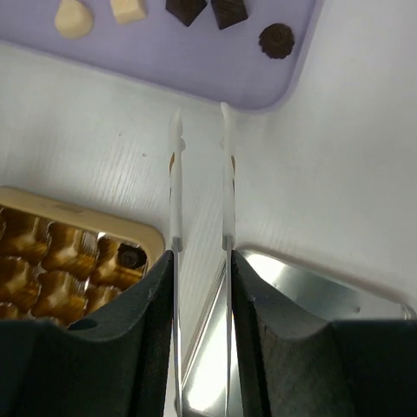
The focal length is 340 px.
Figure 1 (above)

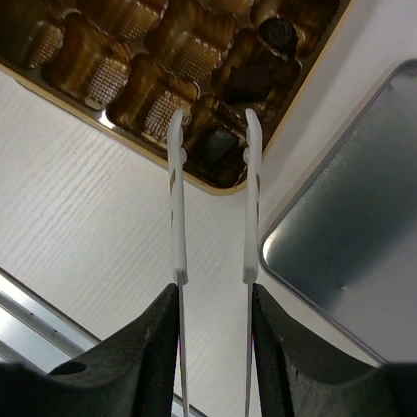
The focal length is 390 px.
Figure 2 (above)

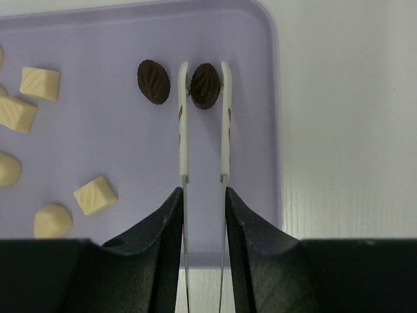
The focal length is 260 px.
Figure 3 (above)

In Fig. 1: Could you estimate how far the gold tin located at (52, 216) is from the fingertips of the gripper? 6.9 in
